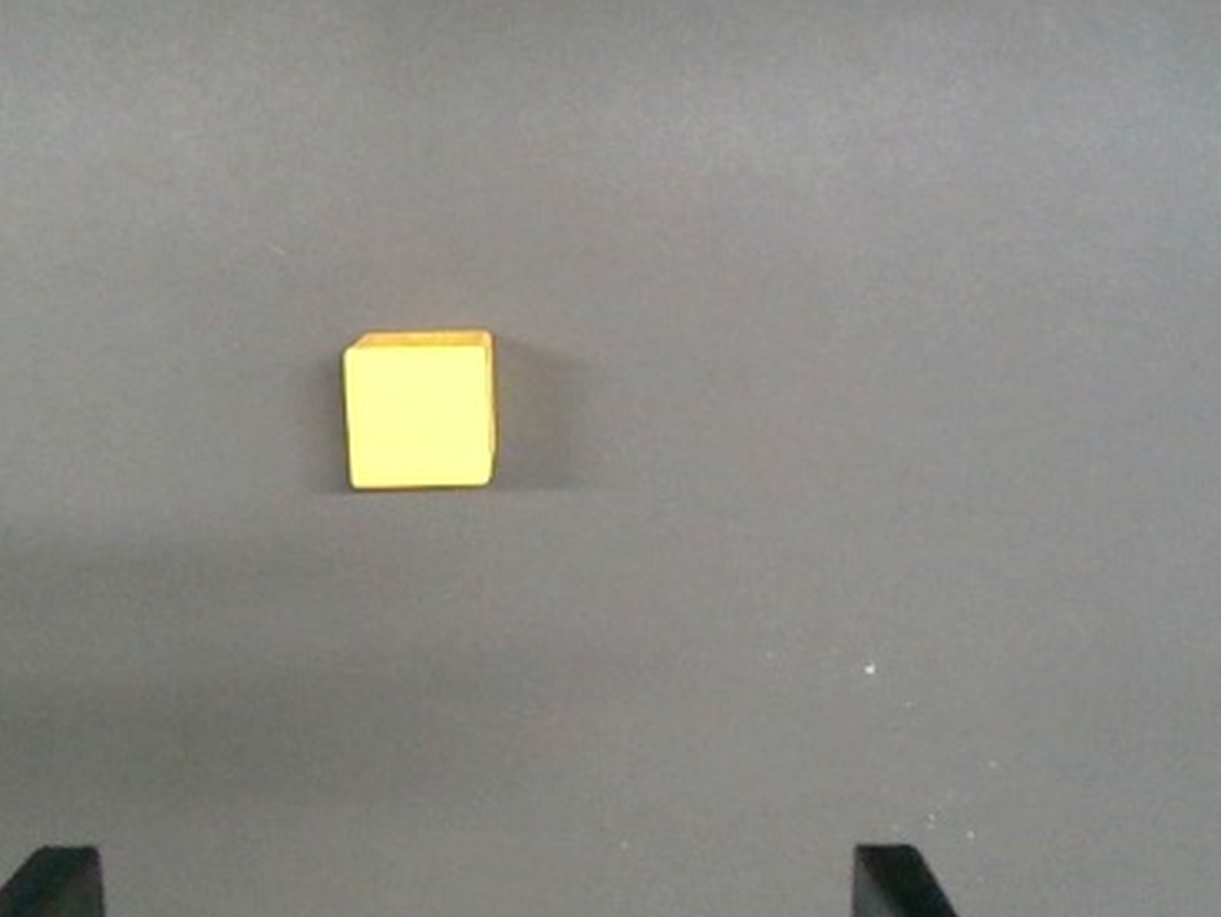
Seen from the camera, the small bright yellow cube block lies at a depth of 45.1cm.
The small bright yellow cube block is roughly 5.1cm across.
